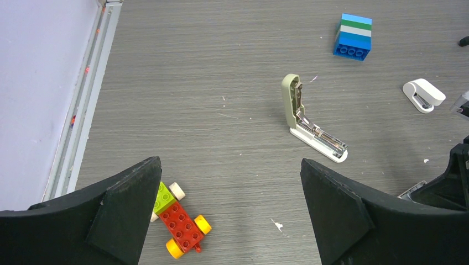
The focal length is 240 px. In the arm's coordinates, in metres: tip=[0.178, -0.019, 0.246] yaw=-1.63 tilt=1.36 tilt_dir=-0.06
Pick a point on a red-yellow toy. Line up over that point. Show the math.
Red-yellow toy: pixel (182, 223)
Where the gripper would land: (231, 218)
Error right in the picture: about -0.067 m
Error up in the picture: about -0.011 m
Picture right, in the arm's axes = (cos(yaw), sin(yaw)) = (cos(-1.63), sin(-1.63)) = (-0.059, -0.998)
Picture up, in the arm's axes = (-sin(yaw), cos(yaw)) = (0.998, -0.059)
Move = error right * picture right + error up * picture up = -0.067 * (-0.059, -0.998) + (-0.011) * (0.998, -0.059) = (-0.007, 0.068) m
Goal = tip + move = (0.178, -0.019) + (-0.007, 0.068) = (0.171, 0.049) m
Distance to move = sqrt((-0.007)^2 + 0.068^2) = 0.068 m
Lined up already (within 0.02 m)? 0.068 >= 0.02, so no
